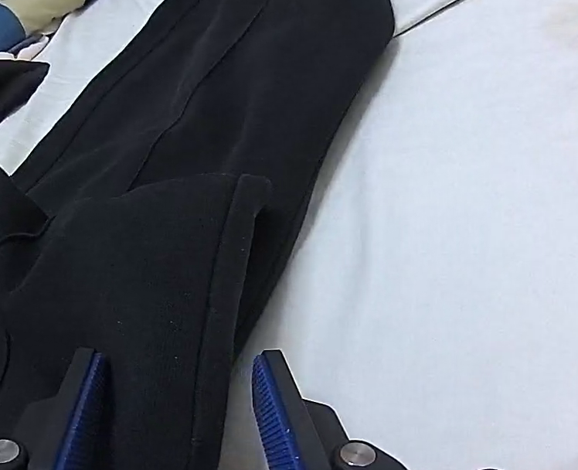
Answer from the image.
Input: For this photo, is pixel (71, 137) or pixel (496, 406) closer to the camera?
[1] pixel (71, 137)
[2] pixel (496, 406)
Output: 2
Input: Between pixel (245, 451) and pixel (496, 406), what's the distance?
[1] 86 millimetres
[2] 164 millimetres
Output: 1
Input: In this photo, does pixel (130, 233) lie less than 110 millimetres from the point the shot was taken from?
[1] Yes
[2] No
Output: 2
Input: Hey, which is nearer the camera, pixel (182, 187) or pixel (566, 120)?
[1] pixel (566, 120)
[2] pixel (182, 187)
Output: 2
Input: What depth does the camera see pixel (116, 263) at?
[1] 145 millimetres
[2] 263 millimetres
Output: 1
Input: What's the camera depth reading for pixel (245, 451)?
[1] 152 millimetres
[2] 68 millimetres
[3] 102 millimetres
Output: 1
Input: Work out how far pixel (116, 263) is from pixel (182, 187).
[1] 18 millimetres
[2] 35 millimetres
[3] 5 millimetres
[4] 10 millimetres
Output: 2
